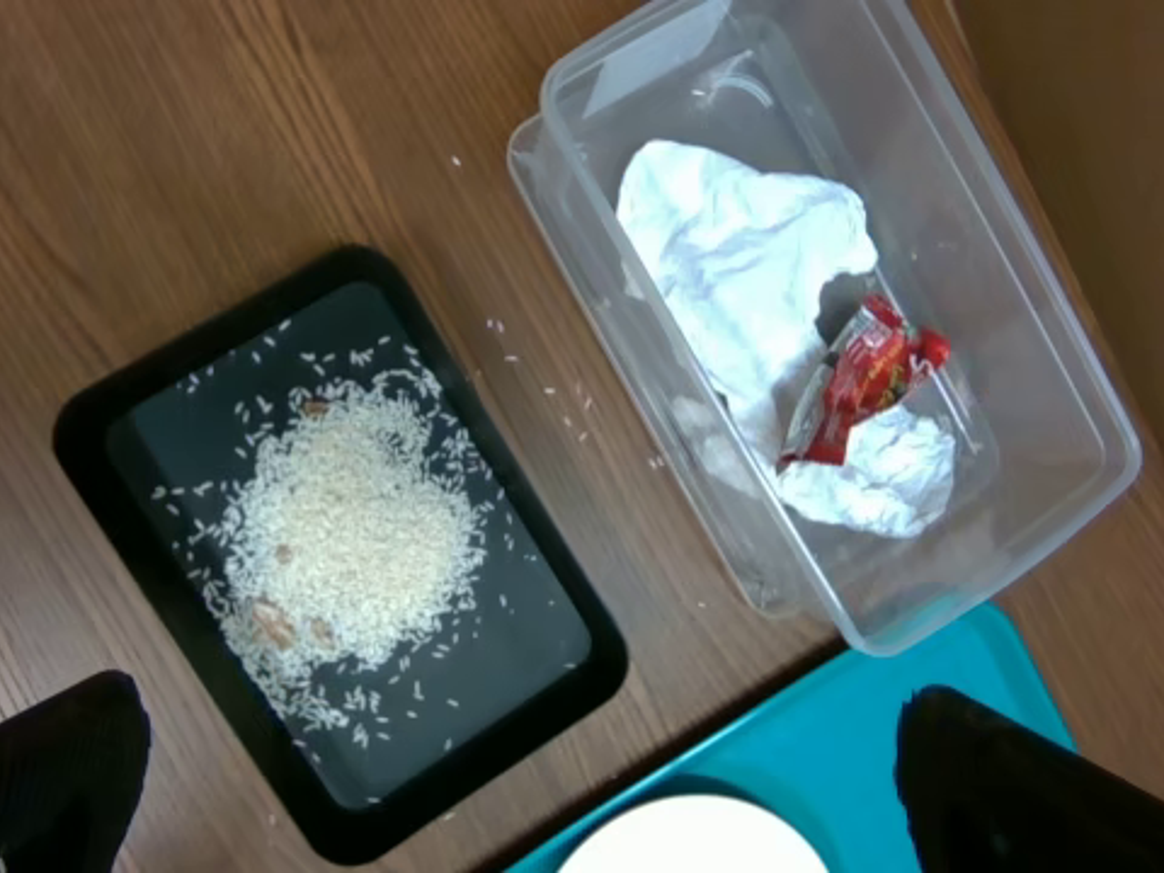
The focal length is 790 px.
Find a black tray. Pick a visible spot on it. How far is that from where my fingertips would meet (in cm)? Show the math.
Where the fingertips would meet: at (521, 719), depth: about 9.5 cm
Black tray: at (149, 428), depth: about 40.8 cm
Ahead = object depth - fingertip depth = 40.8 - 9.5 = 31.3 cm
Right of the fingertips: about -19.7 cm
Down from the fingertips: about -4.0 cm
Distance = sqrt(ahead^2 + right^2 + down^2) = sqrt(31.3^2 + (-19.7)^2 + (-4.0)^2) = 37.2 cm
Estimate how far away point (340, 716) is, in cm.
42.2
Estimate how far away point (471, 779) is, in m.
0.43
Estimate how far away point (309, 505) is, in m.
0.42
